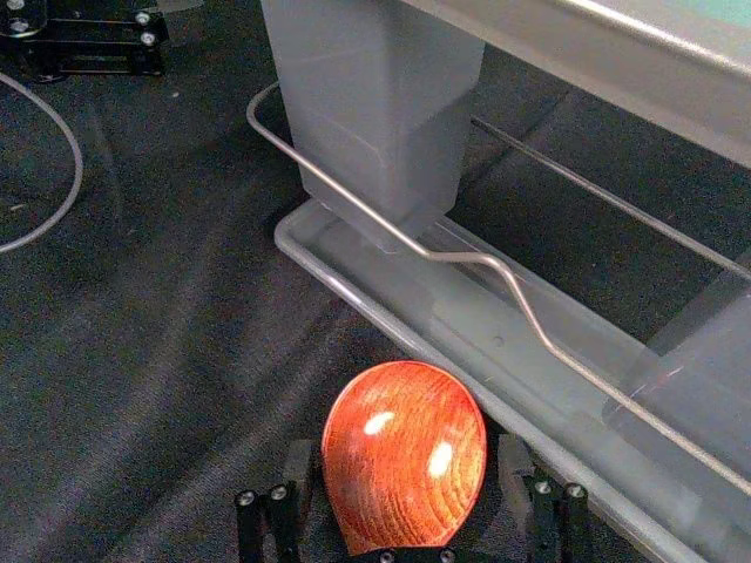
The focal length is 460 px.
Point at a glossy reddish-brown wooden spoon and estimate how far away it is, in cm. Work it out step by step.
Pixel: (403, 448)
Endpoints: (322, 463), (485, 446)
Apparent size = √((485 - 322)² + (463 - 446)²) = 164 px
True size ≈ 6.0 cm
Distance from the camera = focal length × true size / apparent size = 460 × 6.0 / 164 = 16.8 cm
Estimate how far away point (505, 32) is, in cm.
7.9
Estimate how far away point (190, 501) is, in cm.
18.3
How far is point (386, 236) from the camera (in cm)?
17.8
